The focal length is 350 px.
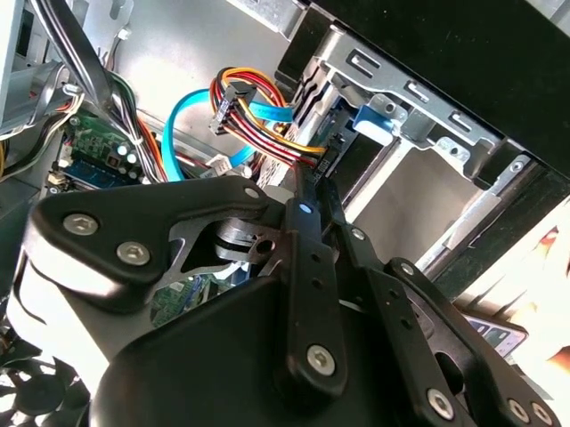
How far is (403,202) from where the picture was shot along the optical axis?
245 millimetres

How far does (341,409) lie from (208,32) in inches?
10.96

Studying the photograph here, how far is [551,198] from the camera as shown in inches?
5.69

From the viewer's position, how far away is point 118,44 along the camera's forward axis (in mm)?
273

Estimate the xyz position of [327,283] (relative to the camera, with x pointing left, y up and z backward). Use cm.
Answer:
(-1.1, -1.8, -8.7)

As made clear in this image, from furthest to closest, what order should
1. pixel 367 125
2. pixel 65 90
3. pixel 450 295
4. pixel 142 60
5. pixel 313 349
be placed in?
pixel 142 60 → pixel 65 90 → pixel 450 295 → pixel 367 125 → pixel 313 349

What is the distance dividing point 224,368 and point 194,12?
274 mm

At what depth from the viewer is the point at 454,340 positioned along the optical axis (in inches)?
3.84

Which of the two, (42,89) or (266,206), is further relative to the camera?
(42,89)

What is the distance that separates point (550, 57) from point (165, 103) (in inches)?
10.38

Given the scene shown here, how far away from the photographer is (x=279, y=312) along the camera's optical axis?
7.8 cm

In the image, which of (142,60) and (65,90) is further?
(142,60)

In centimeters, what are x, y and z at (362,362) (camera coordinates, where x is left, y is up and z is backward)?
(-1.7, -3.3, -7.7)

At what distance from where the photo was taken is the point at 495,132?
137 millimetres

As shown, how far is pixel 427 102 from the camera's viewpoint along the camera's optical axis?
0.131 m

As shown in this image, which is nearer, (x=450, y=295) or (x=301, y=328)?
(x=301, y=328)

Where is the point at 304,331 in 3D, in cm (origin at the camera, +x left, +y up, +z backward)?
(-0.4, -2.4, -6.9)

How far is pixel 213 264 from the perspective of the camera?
11.3cm

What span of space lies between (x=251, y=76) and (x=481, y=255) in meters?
0.141

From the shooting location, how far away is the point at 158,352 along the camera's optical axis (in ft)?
0.196

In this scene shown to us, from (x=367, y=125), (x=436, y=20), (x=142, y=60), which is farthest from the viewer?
(x=142, y=60)

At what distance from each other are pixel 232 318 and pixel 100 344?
0.97 inches
